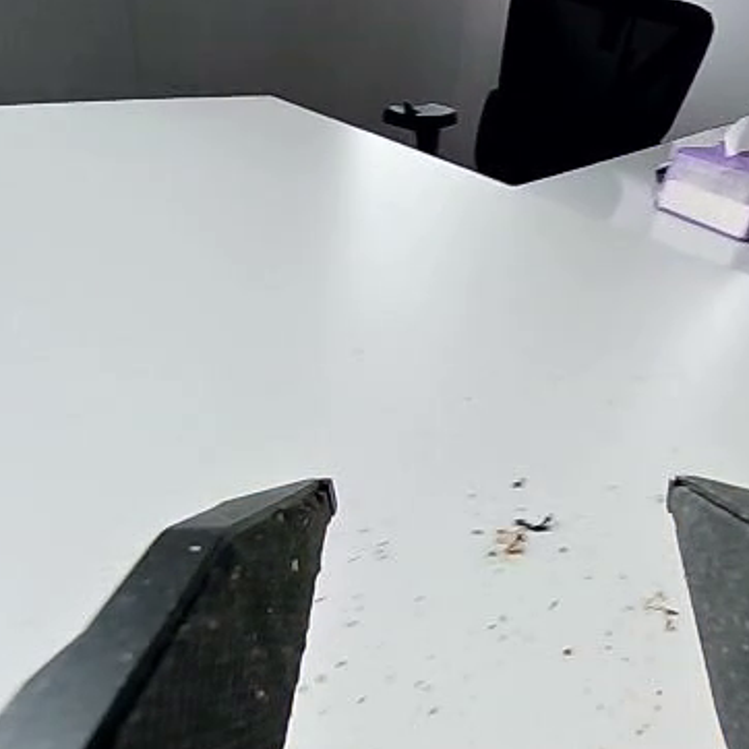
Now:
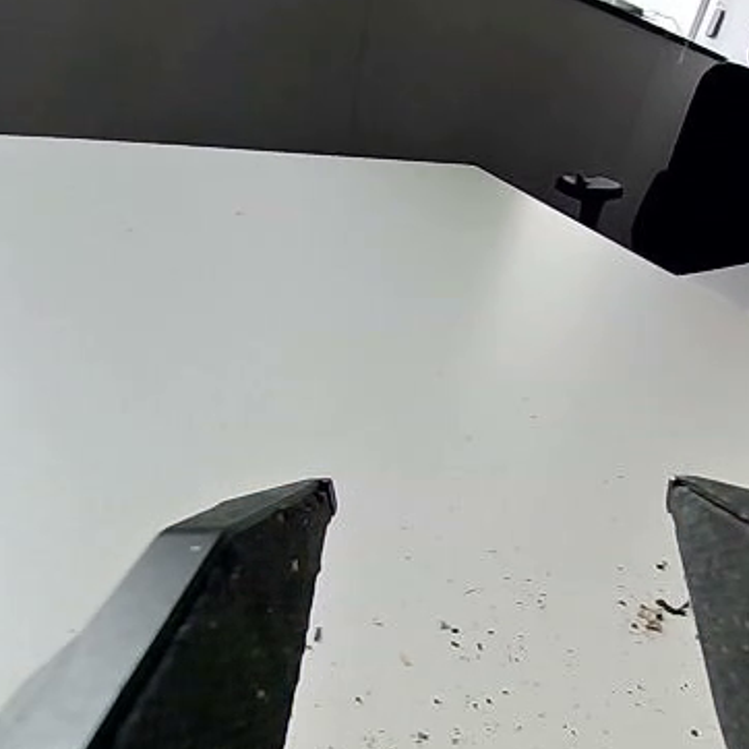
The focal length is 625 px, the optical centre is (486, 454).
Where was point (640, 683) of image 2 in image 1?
[508, 621]
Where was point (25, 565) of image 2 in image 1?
out of view
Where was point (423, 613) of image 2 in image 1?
hidden
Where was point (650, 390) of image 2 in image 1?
[495, 304]
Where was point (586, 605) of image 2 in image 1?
[439, 548]
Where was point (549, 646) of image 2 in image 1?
[397, 606]
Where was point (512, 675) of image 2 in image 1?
[352, 651]
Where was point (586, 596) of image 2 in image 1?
[439, 538]
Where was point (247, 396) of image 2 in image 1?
out of view
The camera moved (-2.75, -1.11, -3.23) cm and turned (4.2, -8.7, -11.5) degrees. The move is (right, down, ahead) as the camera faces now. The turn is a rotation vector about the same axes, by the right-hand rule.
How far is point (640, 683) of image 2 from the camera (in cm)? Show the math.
In image 1: (508, 621)
Lens distortion: small
With the camera's turn undone = (508, 621) rotated by (-4.2, 8.7, 11.5) degrees = (565, 684)
Shift in x = 565 - 640 = -75 px
Pixels from centre = 565 - 486 = 79 px
Depth = (focal length * move right - pixels from centre * move ahead) / shift = (625 * (-2.75) - 79 * (-3.23)) / (-75) = (-1718.75 - (-255.17)) / (-75) = -1463.58 / (-75) = 19.5 cm
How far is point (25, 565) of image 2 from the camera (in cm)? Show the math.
In image 1: out of view, so can't triangulate
Estimated depth ≈ 17.0 cm
